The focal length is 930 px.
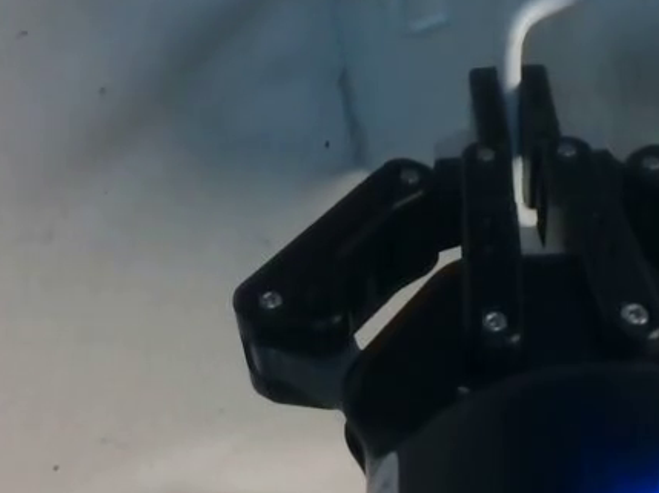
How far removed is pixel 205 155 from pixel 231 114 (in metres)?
0.029

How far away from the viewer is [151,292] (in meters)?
0.585

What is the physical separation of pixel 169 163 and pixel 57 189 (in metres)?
0.063

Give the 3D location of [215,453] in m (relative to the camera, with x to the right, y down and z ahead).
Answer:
(-0.080, 0.146, 0.667)

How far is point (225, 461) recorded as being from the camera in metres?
0.674

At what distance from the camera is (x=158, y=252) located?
575 millimetres

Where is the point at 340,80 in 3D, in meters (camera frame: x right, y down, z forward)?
(0.007, -0.102, 0.575)

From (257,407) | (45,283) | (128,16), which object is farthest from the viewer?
(257,407)

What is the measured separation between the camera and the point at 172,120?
1.772ft

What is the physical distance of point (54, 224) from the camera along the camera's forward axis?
0.538 m

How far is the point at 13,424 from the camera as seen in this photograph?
0.583m

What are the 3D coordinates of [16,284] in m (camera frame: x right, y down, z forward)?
(-0.176, 0.022, 0.544)

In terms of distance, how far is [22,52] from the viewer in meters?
0.489

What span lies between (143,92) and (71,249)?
0.101 m

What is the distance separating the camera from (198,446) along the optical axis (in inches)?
25.88

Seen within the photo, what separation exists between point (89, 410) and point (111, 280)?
9.3cm

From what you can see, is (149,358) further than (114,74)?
Yes

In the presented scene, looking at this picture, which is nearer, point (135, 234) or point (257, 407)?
point (135, 234)

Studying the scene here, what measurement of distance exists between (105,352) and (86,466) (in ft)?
0.280

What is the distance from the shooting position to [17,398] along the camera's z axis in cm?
57.7

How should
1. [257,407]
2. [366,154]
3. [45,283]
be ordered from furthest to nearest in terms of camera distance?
1. [257,407]
2. [366,154]
3. [45,283]
